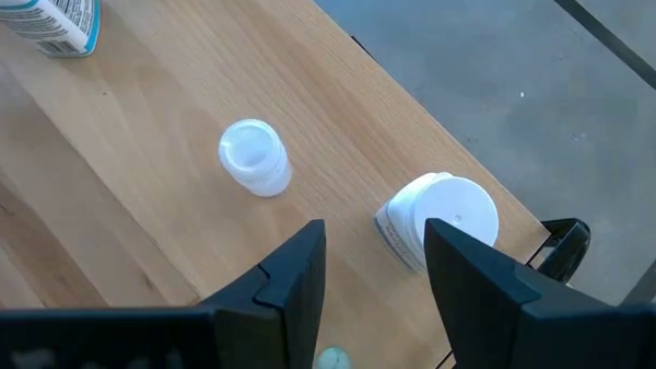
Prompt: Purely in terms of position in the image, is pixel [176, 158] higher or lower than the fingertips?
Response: higher

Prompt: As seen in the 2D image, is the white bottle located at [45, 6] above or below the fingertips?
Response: above

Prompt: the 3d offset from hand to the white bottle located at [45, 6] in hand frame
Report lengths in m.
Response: left 0.186, up 0.075, forward 0.128

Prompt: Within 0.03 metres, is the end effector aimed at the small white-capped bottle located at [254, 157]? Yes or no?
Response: no

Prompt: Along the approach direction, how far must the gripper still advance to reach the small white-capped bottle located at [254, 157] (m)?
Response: 0.075

